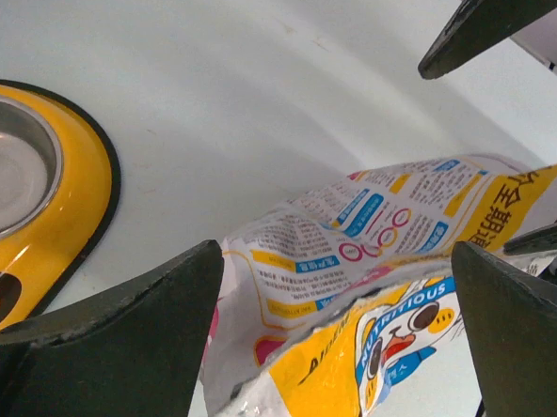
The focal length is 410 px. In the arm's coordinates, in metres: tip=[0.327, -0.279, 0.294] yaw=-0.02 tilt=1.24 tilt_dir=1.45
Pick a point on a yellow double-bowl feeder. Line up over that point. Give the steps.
Yellow double-bowl feeder: pixel (26, 158)
Going straight down, the gripper lands at: (284, 286)
Offset right in the image ≈ -0.222 m
Offset up in the image ≈ 0.133 m
Image right, in the arm's axes = (cos(yaw), sin(yaw)) = (cos(-0.02), sin(-0.02)) = (1.000, -0.020)
Image up, in the arm's axes = (-sin(yaw), cos(yaw)) = (0.020, 1.000)
Move = offset right · image right + offset up · image up = -0.222 · (1.000, -0.020) + 0.133 · (0.020, 1.000) = (-0.219, 0.137) m
New position = tip + move = (0.327, -0.279) + (-0.219, 0.137) = (0.108, -0.142) m
Distance to move = √((-0.219)² + 0.137²) = 0.258 m
Lined up already (within 0.02 m)? 0.258 ≥ 0.02, so no
